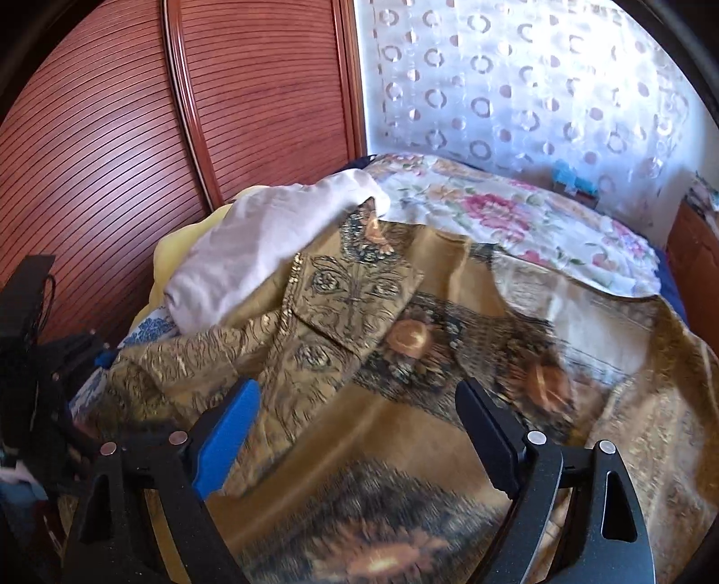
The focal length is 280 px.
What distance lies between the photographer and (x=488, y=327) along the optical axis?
0.738 ft

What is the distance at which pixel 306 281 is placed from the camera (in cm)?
26.5

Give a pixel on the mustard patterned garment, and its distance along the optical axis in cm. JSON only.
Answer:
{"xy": [404, 449], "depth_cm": 15.7}

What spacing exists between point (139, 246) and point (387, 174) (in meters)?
0.93

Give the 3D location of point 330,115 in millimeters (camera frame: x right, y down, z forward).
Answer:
(-113, -772, 935)

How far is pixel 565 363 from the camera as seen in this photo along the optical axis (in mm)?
188

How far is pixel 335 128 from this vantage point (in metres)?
0.99

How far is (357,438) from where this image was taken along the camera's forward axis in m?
0.17

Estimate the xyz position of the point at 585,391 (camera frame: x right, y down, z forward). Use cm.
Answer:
(18.2, 6.7, 16.4)

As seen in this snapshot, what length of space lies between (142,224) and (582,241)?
134.3cm

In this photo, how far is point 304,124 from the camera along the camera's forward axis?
85.9cm

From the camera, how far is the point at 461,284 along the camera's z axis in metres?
0.26

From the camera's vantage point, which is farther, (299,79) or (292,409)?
(299,79)

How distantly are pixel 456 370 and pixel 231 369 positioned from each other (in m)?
0.18

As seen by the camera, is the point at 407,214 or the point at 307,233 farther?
the point at 407,214

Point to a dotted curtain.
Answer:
(516, 81)

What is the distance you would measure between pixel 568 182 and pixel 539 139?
0.32 metres

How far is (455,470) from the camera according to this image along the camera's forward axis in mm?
145

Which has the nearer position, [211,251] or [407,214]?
[211,251]

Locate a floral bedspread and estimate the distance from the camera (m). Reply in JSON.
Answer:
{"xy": [516, 225], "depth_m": 0.799}
